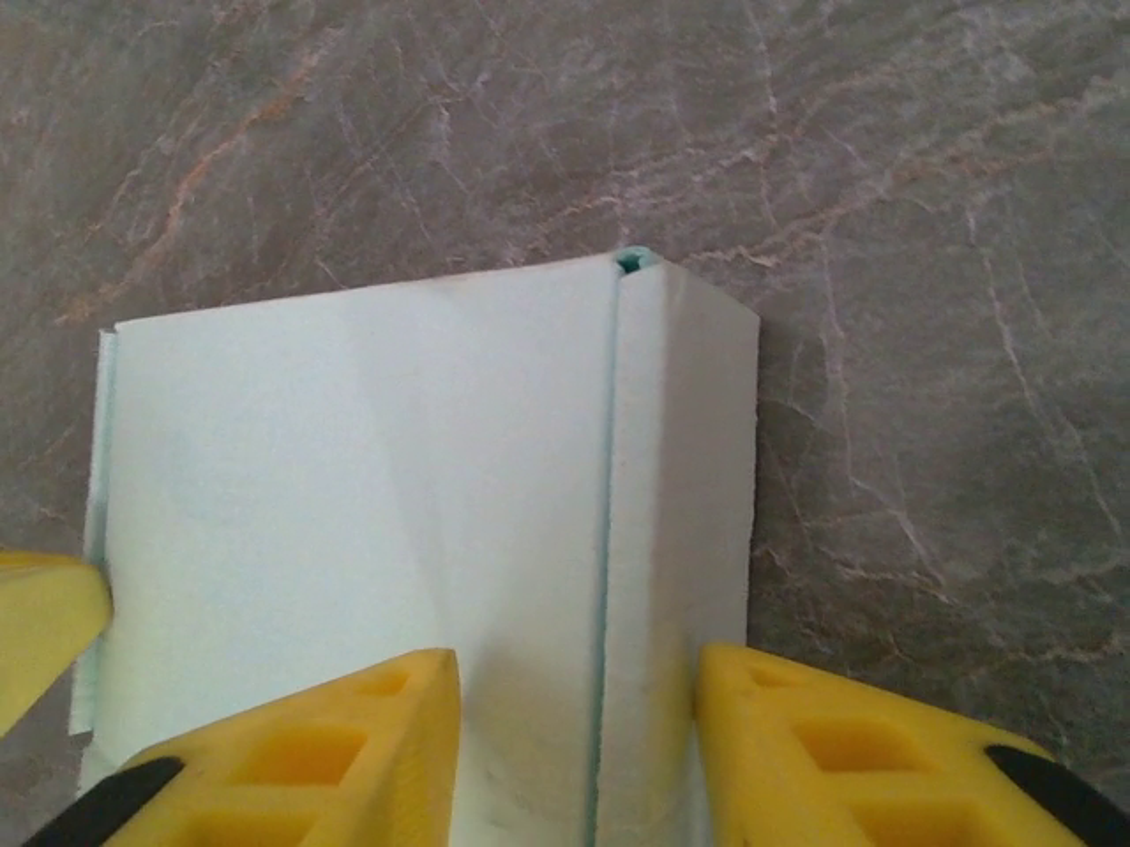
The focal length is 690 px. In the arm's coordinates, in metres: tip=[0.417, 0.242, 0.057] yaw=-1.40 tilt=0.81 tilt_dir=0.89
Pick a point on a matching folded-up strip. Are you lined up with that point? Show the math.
Matching folded-up strip: at (680, 479)
Going straight down, the gripper lands at: (574, 677)
Error right in the picture ≈ 0.012 m
Error up in the picture ≈ 0.026 m
Picture right, in the arm's axes = (cos(yaw), sin(yaw)) = (cos(-1.40), sin(-1.40)) = (0.170, -0.985)
Picture up, in the arm's axes = (-sin(yaw), cos(yaw)) = (0.985, 0.170)
Move = error right × picture right + error up × picture up = 0.012 × (0.170, -0.985) + 0.026 × (0.985, 0.170) = (0.028, -0.007) m
Target = tip + move = (0.417, 0.242) + (0.028, -0.007) = (0.445, 0.235) m
Length of the move = √(0.028² + (-0.007)²) = 0.029 m
Lined up (within 0.02 m)? 0.029 ≥ 0.02, so no
